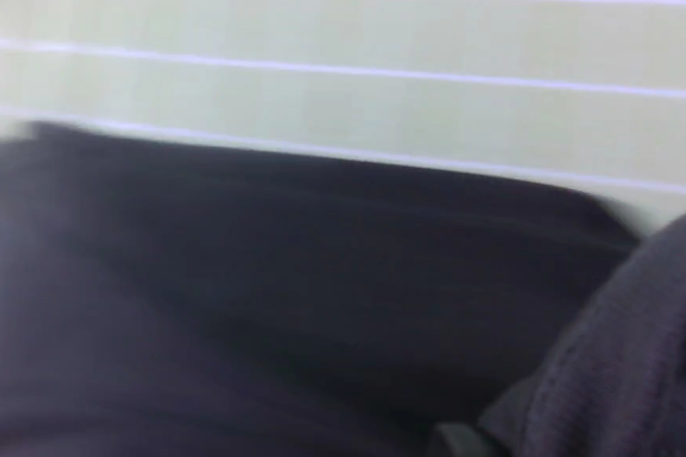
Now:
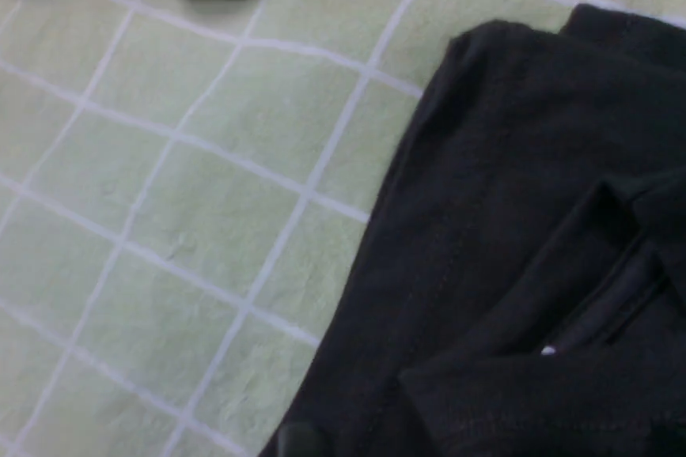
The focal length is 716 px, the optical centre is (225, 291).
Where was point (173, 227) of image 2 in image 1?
out of view
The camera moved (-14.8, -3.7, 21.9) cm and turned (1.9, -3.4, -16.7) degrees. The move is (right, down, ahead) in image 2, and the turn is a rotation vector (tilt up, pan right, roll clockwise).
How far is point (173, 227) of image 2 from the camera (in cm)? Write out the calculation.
Same point in image 1: out of view, so can't triangulate
Depth by eye ≈ 22.8 cm
